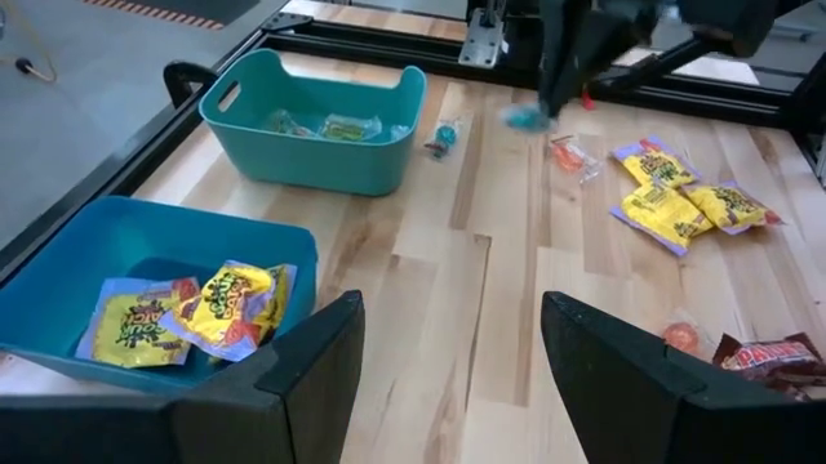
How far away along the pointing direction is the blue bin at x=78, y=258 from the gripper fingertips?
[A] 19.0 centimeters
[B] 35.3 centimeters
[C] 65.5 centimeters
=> [A] 19.0 centimeters
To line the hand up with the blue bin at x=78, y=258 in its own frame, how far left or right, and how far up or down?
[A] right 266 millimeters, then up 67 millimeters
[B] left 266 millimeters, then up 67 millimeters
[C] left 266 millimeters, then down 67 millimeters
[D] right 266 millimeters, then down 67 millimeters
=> [C] left 266 millimeters, then down 67 millimeters
